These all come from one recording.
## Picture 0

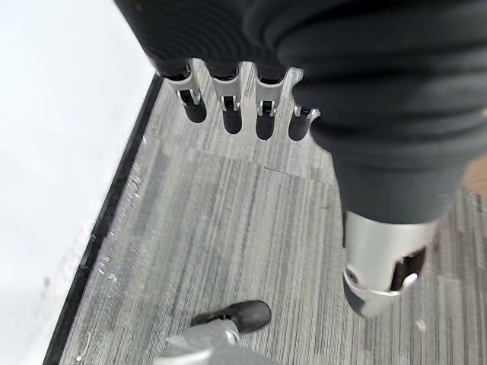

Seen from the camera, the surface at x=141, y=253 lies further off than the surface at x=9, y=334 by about 20.8 centimeters.
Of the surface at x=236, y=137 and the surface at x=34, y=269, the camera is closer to the surface at x=34, y=269.
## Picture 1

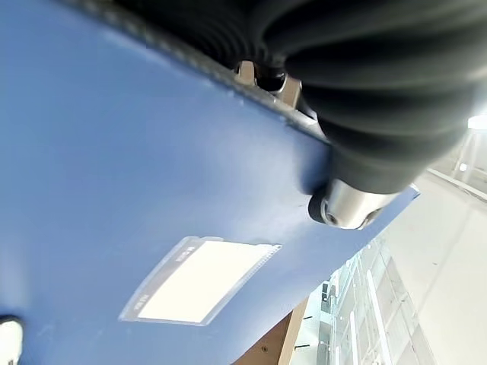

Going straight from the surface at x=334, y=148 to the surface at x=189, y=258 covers 7.9 centimeters.
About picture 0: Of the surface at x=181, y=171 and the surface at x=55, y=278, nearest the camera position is the surface at x=55, y=278.
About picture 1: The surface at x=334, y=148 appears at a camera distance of 8.6 centimeters.
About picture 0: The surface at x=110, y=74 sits 47.8 centimeters from the camera.
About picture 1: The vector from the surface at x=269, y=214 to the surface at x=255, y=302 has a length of 8.1 centimeters.
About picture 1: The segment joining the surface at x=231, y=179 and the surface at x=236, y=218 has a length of 2.1 centimeters.
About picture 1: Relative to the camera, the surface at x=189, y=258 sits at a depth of 11.0 centimeters.
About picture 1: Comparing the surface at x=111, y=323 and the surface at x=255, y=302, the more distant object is the surface at x=255, y=302.
